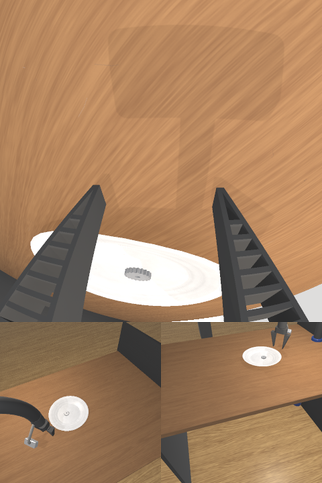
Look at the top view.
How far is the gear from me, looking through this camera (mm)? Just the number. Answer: 214
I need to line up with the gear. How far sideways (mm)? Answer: left: 35
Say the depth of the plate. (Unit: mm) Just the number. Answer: 214
